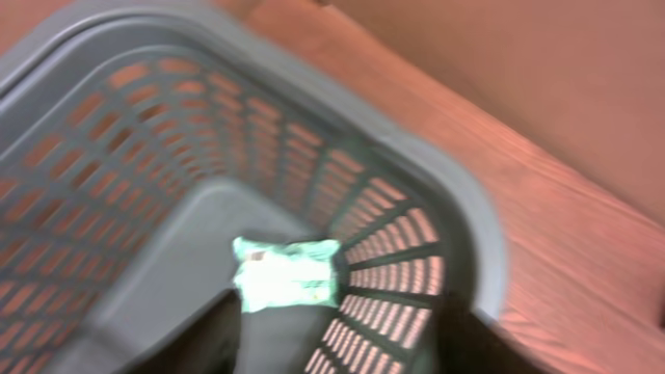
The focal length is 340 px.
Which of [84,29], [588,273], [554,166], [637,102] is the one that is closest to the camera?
[84,29]

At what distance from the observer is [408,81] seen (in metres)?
0.550

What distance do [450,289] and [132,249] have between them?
13.30 inches

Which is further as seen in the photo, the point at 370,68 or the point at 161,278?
the point at 370,68

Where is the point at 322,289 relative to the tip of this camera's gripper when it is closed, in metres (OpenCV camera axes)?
(-0.012, 0.086, 0.302)

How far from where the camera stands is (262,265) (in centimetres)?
39.6

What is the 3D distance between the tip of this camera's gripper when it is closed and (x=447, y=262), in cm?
14.1

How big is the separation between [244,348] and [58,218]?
0.856 ft

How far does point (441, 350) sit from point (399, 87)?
1.720 ft

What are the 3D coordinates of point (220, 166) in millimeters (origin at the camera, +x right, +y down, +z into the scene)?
(-135, -25, 404)

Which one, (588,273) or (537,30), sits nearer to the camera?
(537,30)

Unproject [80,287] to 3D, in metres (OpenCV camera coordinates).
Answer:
(-0.249, 0.098, 0.328)

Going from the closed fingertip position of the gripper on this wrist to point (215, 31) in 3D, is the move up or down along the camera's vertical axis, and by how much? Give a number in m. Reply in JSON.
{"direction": "up", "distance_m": 0.128}

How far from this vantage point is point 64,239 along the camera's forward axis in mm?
277

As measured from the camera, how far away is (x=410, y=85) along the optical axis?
549 millimetres

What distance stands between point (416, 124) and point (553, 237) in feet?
0.881

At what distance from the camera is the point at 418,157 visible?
0.203m

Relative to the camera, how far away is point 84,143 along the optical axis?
239mm

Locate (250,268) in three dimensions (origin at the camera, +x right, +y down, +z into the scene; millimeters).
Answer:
(-97, 94, 394)

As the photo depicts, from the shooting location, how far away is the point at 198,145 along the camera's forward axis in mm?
345

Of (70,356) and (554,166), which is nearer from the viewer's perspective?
(70,356)

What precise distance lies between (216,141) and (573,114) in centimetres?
48.9

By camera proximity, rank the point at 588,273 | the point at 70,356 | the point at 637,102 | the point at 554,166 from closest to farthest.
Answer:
the point at 70,356 < the point at 637,102 < the point at 588,273 < the point at 554,166

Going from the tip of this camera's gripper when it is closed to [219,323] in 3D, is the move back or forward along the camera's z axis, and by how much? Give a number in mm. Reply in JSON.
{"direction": "back", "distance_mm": 23}

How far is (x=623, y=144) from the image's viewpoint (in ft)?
1.550

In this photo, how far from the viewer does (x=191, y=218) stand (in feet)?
1.363

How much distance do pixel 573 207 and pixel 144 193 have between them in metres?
0.595
